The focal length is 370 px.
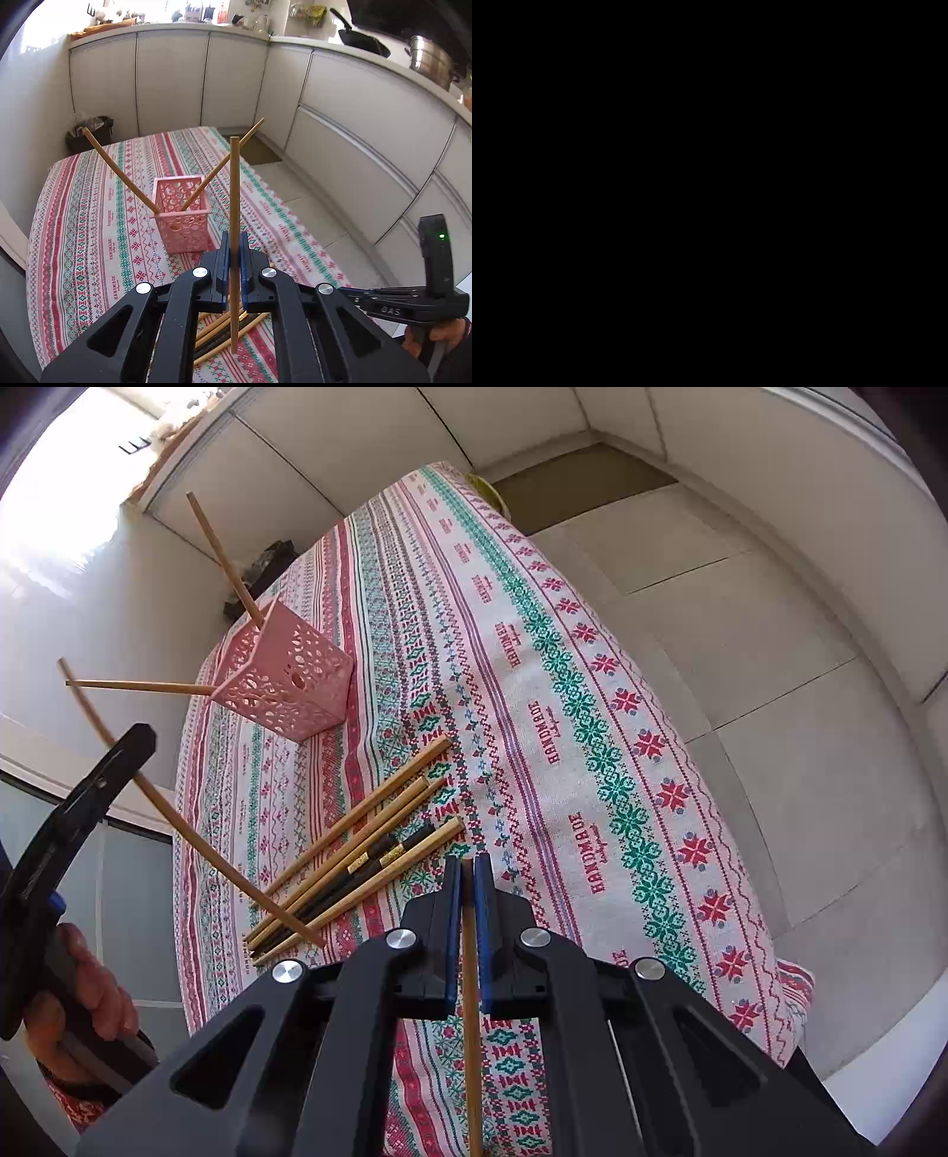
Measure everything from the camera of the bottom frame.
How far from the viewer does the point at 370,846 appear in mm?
228

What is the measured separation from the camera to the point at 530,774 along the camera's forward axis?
0.196 metres

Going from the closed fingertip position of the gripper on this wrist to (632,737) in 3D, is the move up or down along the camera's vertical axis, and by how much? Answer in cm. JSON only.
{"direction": "up", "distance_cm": 5.7}

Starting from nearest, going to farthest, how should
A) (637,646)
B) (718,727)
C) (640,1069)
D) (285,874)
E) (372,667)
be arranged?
(640,1069)
(285,874)
(372,667)
(718,727)
(637,646)

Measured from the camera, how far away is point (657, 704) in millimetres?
180

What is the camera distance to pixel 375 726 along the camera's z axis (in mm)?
264

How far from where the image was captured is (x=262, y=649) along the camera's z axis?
0.214 meters

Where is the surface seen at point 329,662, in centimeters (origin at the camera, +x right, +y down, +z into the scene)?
(-11.8, -9.9, 28.4)

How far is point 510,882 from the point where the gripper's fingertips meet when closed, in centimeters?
5.7

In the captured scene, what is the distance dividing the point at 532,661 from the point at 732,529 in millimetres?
729

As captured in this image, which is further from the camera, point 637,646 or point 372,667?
point 637,646

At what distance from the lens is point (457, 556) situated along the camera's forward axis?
0.299 metres

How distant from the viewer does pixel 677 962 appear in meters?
0.128

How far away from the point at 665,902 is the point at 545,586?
21.7 cm

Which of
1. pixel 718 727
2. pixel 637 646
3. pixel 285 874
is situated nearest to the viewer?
pixel 285 874

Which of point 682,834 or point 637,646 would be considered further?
point 637,646

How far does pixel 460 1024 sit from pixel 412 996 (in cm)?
13.8

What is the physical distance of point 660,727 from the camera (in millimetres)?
169

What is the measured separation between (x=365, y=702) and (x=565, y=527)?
722mm

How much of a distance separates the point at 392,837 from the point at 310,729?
5.59 inches

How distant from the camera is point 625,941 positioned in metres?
0.143

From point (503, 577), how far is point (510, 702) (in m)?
0.119

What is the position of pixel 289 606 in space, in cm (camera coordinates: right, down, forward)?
(-25.7, -24.9, 43.9)

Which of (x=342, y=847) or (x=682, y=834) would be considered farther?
(x=342, y=847)

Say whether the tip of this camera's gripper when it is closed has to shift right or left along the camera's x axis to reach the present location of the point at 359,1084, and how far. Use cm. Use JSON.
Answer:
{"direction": "left", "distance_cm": 1.7}

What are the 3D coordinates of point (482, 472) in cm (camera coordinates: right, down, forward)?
(4.3, -92.8, 82.0)

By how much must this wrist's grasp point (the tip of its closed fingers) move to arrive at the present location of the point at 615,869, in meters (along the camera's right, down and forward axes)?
(0.068, 0.006, 0.028)
